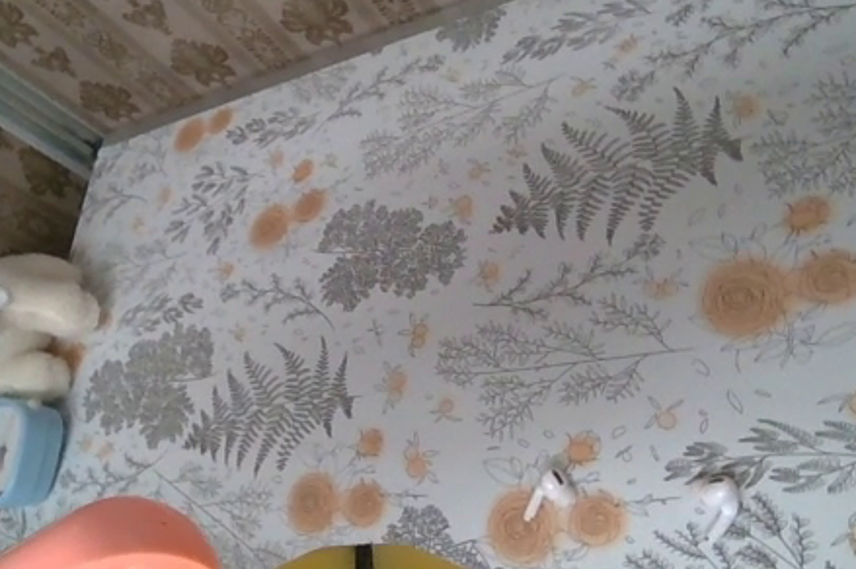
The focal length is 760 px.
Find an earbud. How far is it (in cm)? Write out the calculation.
Position in the image: (718, 492)
Edges: (717, 478), (726, 532)
Span in the image = √((726 - 717)² + (532 - 478)²) = 55 px
Real span ≈ 2.7 cm
Distance = focal length · real span / span in the image = 760 · 2.7 / 55 = 37.3 cm
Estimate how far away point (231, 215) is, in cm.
67.3
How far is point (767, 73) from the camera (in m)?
0.448
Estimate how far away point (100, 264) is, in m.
0.757
